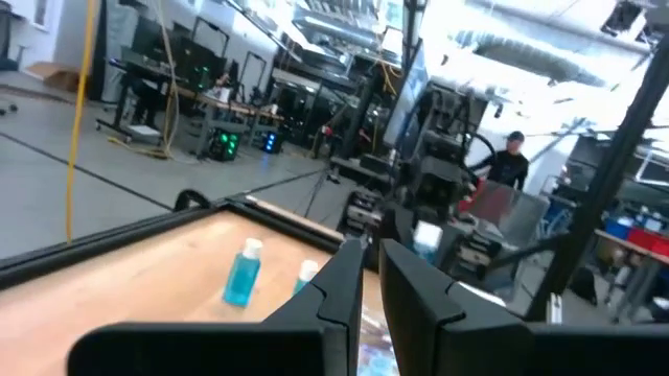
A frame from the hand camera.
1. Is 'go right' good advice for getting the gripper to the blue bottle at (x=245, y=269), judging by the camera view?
no
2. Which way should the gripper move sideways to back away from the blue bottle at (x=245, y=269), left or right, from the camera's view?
right
